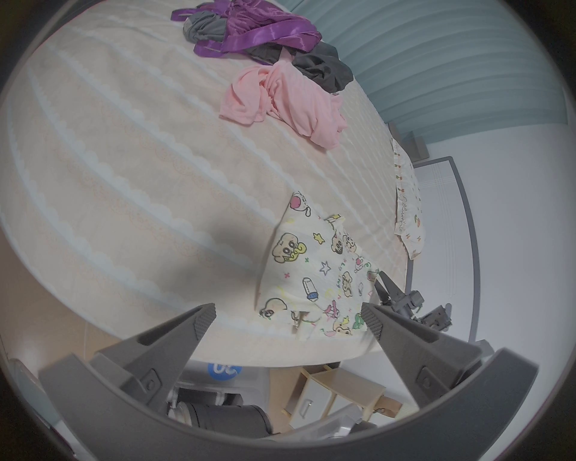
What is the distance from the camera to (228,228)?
0.19m

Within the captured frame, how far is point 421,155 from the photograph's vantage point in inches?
41.12

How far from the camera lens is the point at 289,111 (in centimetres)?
24.1

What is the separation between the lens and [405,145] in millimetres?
1188

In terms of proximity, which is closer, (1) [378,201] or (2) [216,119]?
(2) [216,119]

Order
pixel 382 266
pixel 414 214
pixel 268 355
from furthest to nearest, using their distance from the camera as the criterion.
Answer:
pixel 414 214, pixel 382 266, pixel 268 355

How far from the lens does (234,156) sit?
0.20 metres

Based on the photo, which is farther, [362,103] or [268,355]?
[362,103]

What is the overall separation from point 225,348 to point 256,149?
0.29 m

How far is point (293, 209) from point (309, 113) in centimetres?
17.8

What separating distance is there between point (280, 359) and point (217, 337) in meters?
0.12

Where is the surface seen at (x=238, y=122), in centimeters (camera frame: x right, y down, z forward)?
(-7.5, -16.6, 20.5)

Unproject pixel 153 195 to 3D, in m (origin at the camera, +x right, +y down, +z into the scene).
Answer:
(-0.146, -0.038, 0.136)

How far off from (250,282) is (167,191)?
15.2 centimetres

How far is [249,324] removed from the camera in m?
0.19

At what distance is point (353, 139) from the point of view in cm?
46.1

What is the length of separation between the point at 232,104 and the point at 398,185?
35.39 inches

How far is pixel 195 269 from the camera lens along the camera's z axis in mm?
159

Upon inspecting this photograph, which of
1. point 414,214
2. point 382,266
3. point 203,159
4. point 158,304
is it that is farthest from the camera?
point 414,214

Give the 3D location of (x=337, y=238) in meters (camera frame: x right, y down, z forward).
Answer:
(0.093, 0.015, 0.279)

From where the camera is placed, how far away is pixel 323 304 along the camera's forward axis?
211 millimetres

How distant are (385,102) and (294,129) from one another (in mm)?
1438

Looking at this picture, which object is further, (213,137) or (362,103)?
(362,103)
